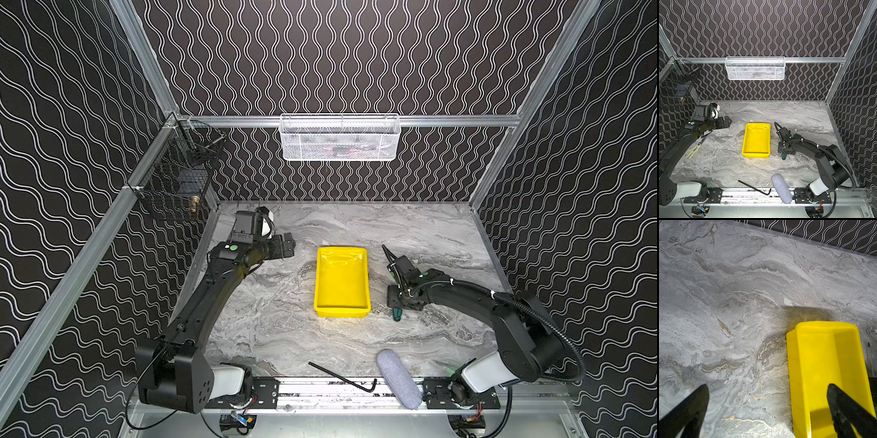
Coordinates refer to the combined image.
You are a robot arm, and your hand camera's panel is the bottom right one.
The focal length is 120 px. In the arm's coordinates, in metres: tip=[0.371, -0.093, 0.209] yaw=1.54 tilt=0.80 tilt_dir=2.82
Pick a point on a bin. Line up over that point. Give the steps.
Bin: at (822, 355)
Spot straight below the gripper: (743, 374)
Gap right in the picture ≈ 0.216 m
Gap up in the picture ≈ 0.040 m
Picture right, in the arm's axes = (cos(yaw), sin(yaw)) = (cos(1.54), sin(1.54)) = (0.031, 1.000)
Picture up, in the arm's axes = (-sin(yaw), cos(yaw)) = (-1.000, 0.031)
Move = gap right × picture right + gap up × picture up = 0.216 × (0.031, 1.000) + 0.040 × (-1.000, 0.031) = (-0.033, 0.217) m
Goal = tip + move = (0.371, -0.093) + (-0.033, 0.217) = (0.338, 0.124) m
Length of the move = √((-0.033)² + 0.217²) = 0.219 m
Lined up before the move (within 0.02 m)? 0.219 ≥ 0.02, so no
